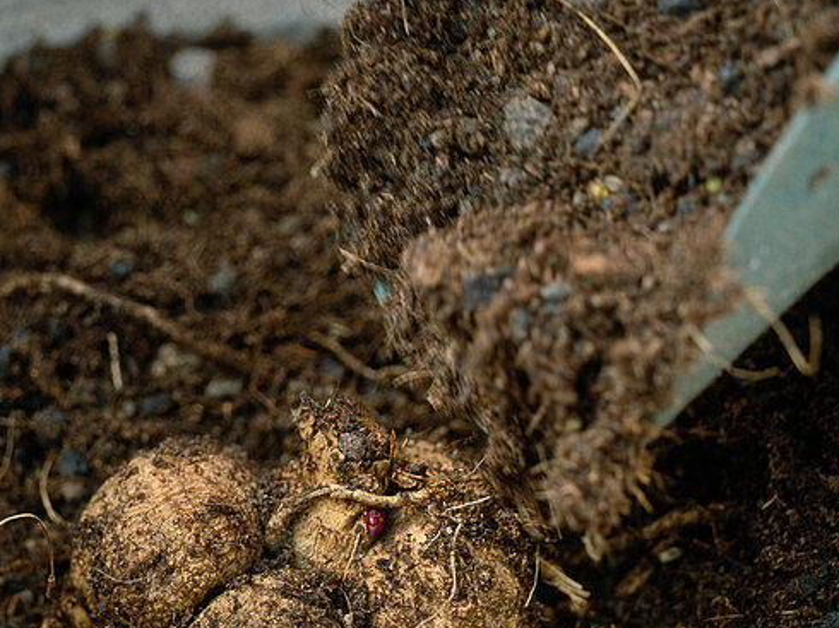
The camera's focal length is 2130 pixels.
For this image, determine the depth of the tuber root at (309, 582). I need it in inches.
18 inches
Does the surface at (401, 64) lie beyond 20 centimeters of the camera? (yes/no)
yes
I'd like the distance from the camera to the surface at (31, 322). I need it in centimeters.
55 centimeters
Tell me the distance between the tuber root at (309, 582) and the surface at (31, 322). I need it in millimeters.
125 millimeters
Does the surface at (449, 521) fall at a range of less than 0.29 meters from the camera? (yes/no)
no
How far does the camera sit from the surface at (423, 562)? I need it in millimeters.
458 millimeters
